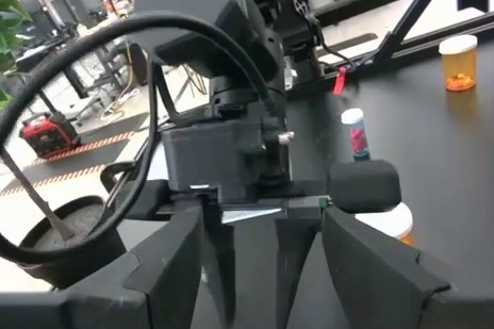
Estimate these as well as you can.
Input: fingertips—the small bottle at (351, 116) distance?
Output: 370mm, roughly.
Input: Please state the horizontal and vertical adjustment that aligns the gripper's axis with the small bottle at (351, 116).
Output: You'd move 141mm right and 41mm down.
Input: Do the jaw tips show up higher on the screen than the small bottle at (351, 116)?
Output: No.
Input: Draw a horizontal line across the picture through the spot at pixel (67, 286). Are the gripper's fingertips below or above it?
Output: The gripper's fingertips appear above the spot at pixel (67, 286) in the picture.
